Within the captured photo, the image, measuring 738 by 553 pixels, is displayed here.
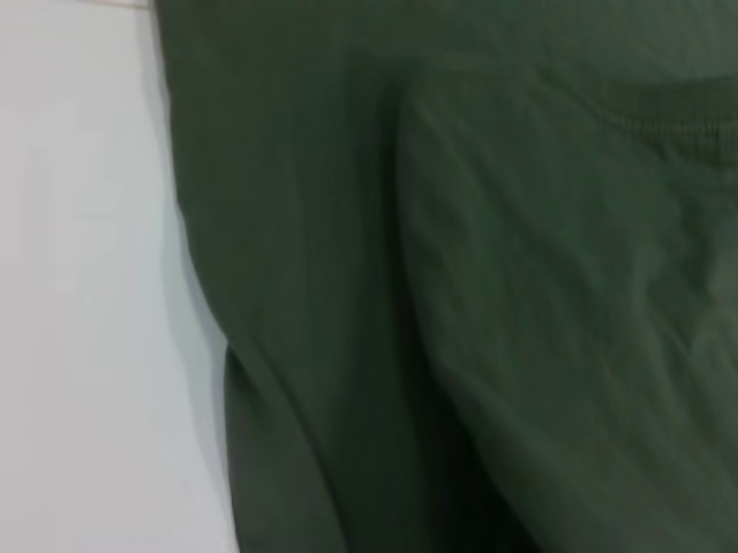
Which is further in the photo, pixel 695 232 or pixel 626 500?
pixel 695 232

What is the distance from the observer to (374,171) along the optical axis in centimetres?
27.3

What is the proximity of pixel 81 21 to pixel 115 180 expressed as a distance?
2.70 inches

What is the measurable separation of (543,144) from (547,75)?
47 mm

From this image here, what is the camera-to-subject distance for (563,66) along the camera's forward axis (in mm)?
351

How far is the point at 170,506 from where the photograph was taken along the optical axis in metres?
0.19

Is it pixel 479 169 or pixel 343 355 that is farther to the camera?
pixel 479 169

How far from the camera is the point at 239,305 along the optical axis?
223mm

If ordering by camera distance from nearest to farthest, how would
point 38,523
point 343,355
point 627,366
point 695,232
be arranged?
1. point 38,523
2. point 343,355
3. point 627,366
4. point 695,232

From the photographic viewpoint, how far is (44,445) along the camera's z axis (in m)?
0.18

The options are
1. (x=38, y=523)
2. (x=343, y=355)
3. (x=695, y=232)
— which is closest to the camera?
(x=38, y=523)

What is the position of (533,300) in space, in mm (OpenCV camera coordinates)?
(66, 7, 270)

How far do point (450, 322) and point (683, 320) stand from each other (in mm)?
110

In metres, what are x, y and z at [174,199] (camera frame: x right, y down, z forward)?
(-0.062, -0.027, 0.234)

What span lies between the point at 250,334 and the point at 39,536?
0.258 feet

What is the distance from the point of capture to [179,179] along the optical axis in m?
0.24

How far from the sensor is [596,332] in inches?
10.74

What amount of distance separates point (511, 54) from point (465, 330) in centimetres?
16.0

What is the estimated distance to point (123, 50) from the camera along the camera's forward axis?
0.836 feet

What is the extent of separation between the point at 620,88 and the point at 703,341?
138 mm

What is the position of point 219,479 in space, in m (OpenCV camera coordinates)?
(-0.039, 0.055, 0.196)

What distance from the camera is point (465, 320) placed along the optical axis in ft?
0.82

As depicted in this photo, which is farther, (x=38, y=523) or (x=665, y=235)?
(x=665, y=235)
